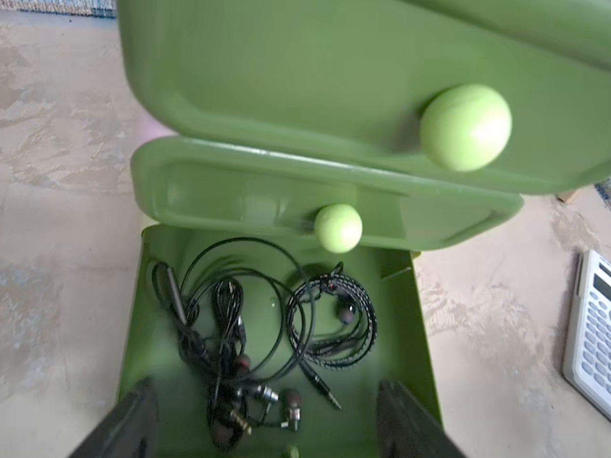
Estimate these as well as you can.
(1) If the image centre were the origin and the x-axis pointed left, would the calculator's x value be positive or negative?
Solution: Negative
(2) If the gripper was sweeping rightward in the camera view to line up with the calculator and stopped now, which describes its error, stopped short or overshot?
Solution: Stopped short
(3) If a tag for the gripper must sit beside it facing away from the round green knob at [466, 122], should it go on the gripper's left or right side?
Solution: Left
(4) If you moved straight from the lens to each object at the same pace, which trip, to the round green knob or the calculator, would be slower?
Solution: The calculator
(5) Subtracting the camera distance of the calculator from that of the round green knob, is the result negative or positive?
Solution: Negative
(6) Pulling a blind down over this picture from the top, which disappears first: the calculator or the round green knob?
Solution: The round green knob
